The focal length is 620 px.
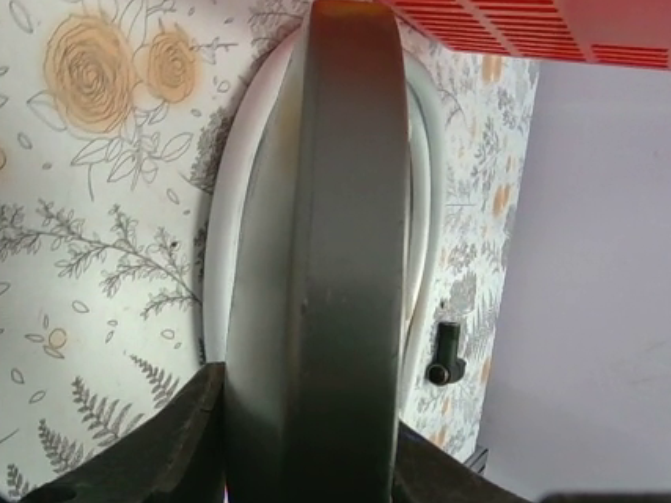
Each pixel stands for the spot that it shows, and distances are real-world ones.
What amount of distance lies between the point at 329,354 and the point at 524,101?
783 mm

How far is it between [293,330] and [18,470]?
17.9 cm

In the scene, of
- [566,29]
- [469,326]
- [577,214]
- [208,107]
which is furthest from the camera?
[577,214]

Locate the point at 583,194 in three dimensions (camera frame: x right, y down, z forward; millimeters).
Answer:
(331, -75, 857)

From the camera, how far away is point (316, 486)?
73 millimetres

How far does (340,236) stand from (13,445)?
0.589 feet

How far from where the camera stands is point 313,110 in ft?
0.263

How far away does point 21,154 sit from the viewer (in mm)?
191

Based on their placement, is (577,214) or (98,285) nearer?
(98,285)

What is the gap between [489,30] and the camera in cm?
40.1

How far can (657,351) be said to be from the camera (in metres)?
0.817

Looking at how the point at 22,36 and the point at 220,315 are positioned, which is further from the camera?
the point at 220,315

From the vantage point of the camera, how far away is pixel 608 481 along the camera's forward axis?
0.844m

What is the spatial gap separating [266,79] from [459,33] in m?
0.189

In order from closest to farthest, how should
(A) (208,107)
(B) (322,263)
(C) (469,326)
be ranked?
(B) (322,263), (A) (208,107), (C) (469,326)

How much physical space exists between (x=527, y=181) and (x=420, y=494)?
0.863 metres

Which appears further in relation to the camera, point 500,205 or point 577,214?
point 577,214

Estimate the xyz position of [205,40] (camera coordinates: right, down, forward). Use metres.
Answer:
(-0.055, -0.088, 0.262)

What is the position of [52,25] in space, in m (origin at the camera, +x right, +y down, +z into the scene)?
(-0.090, -0.072, 0.196)

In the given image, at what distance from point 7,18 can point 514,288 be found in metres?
0.804

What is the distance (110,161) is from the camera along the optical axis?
224mm

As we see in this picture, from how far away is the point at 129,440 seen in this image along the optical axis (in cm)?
9.3

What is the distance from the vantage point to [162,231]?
0.830 ft
